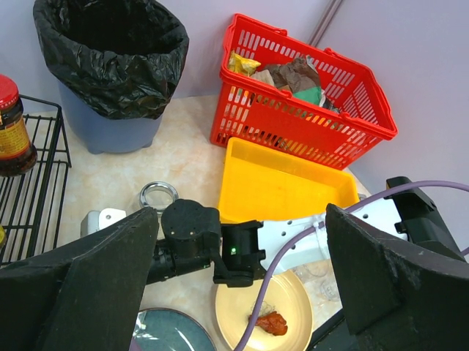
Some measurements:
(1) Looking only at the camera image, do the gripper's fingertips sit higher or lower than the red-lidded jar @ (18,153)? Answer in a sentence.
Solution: The gripper's fingertips are lower in the camera image.
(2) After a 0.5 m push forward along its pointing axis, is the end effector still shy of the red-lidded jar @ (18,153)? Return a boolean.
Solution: false
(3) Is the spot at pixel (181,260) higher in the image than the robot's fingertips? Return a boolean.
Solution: False.
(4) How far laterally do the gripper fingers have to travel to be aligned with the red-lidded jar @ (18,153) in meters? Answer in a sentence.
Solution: I'd say 0.300 m to the left.
